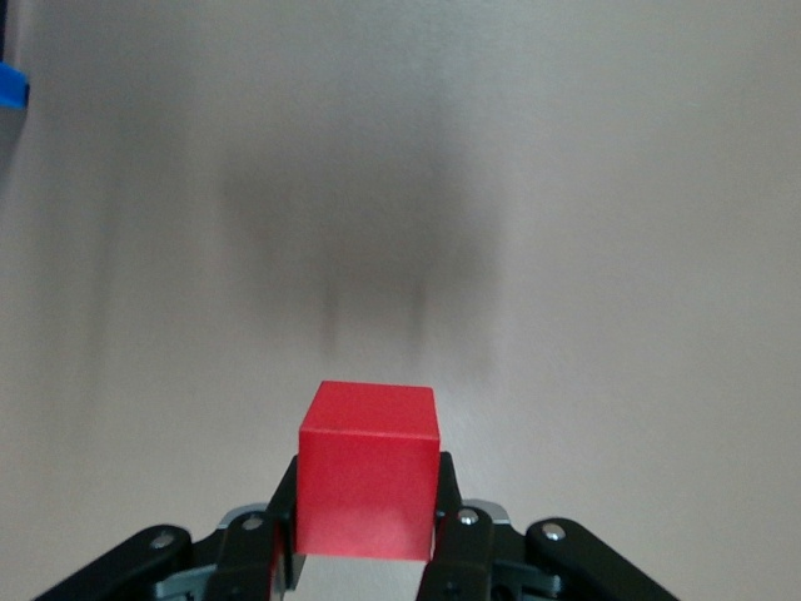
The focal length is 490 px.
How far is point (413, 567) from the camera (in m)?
0.253
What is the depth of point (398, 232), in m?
0.245
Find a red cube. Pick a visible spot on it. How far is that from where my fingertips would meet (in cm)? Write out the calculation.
Where the fingertips would meet: at (371, 478), depth: about 16.4 cm
Red cube: at (368, 456), depth: about 11.7 cm
Ahead = object depth - fingertip depth = 11.7 - 16.4 = -4.7 cm
Right of the fingertips: about 0.2 cm
Down from the fingertips: about -2.3 cm
Straight-line distance = sqrt(ahead^2 + right^2 + down^2) = sqrt((-4.7)^2 + 0.2^2 + (-2.3)^2) = 5.2 cm
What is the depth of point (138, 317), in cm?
24.8
